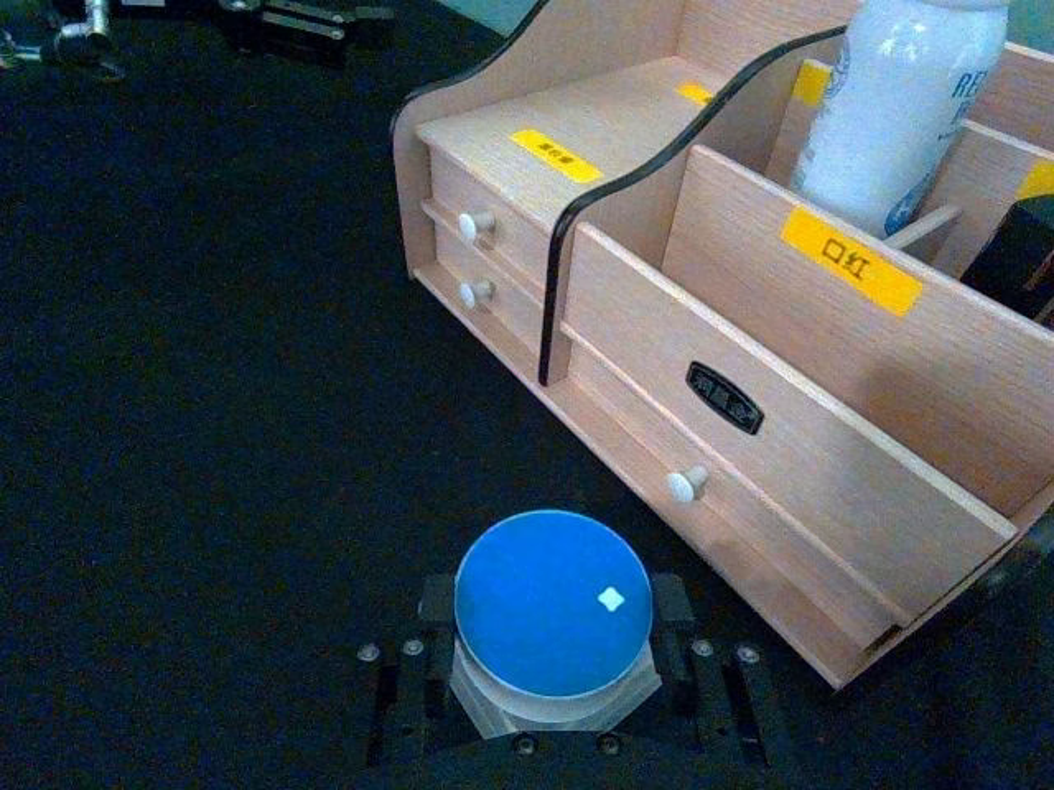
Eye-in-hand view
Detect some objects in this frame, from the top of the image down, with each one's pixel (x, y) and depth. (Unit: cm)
- white bottle: [908, 74], 19.1 cm
- wooden desk organizer: [848, 432], 17.5 cm

